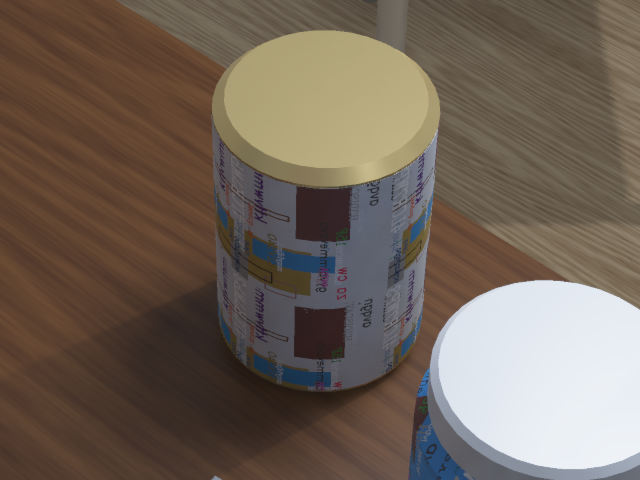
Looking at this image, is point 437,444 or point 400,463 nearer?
point 437,444

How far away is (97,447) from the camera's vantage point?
62.1cm

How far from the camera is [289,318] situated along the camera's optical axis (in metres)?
0.608

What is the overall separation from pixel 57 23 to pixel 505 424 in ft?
1.295

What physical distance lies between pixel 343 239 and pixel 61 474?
0.129 meters

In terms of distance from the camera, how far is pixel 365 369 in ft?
2.069

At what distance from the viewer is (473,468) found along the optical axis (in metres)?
0.443

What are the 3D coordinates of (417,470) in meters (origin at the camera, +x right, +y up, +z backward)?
(0.025, -0.060, -0.468)

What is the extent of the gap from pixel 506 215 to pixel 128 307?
1245 mm

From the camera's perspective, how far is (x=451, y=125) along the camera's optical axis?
1.973 meters

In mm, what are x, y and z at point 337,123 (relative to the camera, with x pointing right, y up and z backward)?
(6, 37, -574)

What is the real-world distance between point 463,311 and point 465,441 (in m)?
0.040

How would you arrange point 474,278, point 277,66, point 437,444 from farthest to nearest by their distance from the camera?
point 474,278, point 277,66, point 437,444

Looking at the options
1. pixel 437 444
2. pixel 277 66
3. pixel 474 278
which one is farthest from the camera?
pixel 474 278

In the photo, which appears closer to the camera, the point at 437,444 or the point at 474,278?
the point at 437,444

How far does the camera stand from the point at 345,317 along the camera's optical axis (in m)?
0.607

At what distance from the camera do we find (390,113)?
578 mm

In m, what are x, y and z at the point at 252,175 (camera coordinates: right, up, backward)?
(-0.021, 0.020, -0.568)

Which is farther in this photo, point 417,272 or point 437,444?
point 417,272

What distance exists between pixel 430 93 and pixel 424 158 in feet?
0.079

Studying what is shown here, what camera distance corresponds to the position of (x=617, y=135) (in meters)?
1.967

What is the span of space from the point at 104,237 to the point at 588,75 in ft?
4.627

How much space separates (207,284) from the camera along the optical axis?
67.4cm
